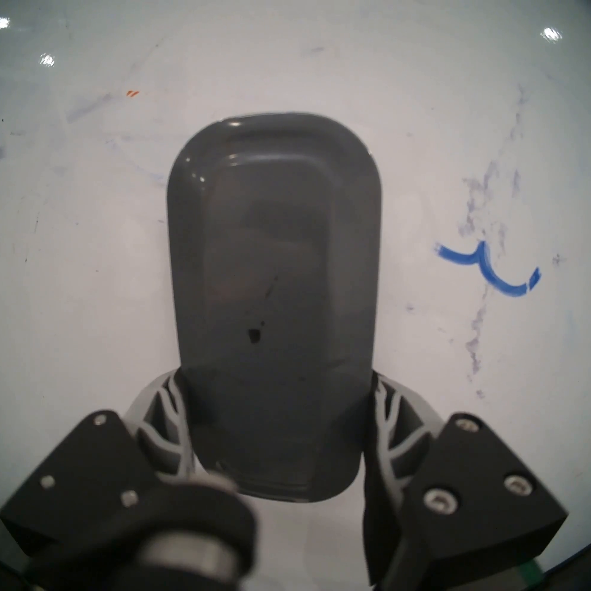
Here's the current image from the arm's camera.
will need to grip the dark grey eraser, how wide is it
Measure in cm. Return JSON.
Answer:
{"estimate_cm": 6.0}
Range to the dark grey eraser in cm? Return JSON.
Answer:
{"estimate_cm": 7.7}
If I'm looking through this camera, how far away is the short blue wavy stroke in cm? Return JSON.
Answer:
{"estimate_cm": 8.9}
